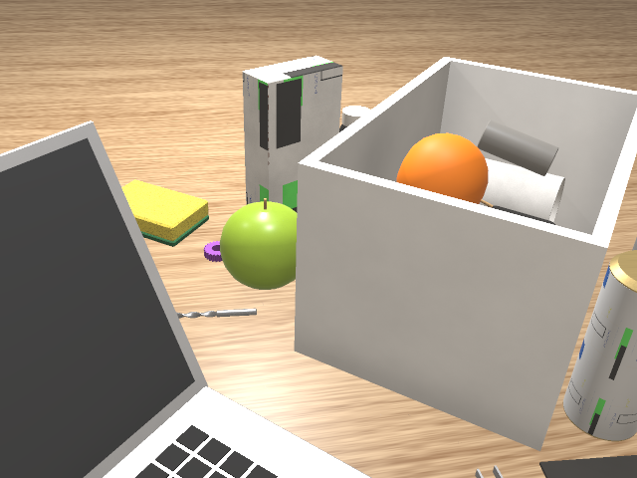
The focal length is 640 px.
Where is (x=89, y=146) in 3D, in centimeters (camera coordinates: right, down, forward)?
(-14.6, -5.9, 40.8)

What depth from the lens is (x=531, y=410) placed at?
17.12 inches

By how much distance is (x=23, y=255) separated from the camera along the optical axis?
371 millimetres

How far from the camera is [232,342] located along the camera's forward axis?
0.532m

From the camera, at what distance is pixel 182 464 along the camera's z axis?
16.28 inches

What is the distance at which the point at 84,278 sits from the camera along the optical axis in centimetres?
40.0

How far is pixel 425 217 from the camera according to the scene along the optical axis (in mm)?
405

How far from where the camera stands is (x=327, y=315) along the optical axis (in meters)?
0.487

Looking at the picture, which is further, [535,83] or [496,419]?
[535,83]

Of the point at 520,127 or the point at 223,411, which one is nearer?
the point at 223,411

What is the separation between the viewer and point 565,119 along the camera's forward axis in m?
0.620

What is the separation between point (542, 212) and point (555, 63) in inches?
31.06

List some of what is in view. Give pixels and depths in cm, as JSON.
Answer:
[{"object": "box", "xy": [287, 122], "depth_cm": 58.4}, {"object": "sponge", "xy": [165, 212], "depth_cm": 65.8}, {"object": "cylinder", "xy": [518, 147], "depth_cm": 57.1}]

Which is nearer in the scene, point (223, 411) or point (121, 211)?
point (121, 211)

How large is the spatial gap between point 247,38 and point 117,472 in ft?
3.489

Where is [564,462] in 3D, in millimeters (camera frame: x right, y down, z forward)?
(169, 153, 438)

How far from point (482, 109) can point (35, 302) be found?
468 millimetres

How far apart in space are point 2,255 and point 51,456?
12.2 cm
